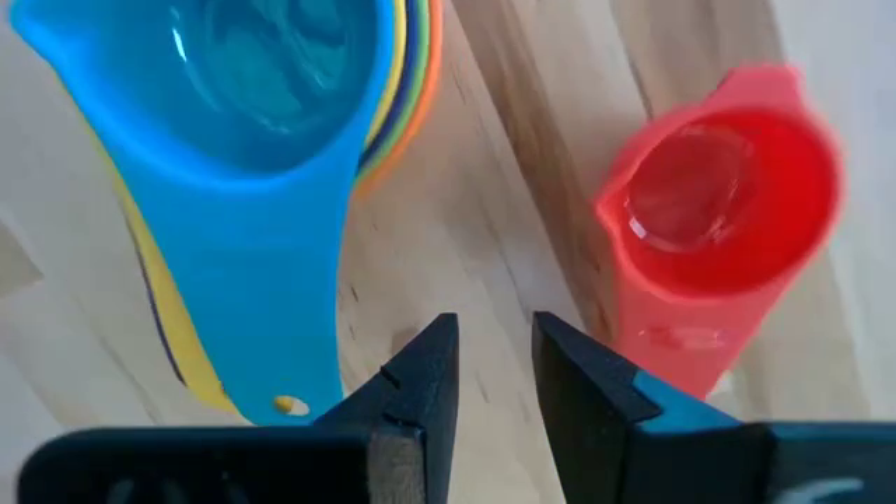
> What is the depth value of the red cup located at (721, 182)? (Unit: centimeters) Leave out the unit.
14.2
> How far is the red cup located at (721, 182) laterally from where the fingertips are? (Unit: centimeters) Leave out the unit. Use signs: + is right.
+7.2
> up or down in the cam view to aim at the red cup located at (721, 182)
up
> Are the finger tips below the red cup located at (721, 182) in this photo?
yes
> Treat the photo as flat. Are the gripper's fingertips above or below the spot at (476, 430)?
above
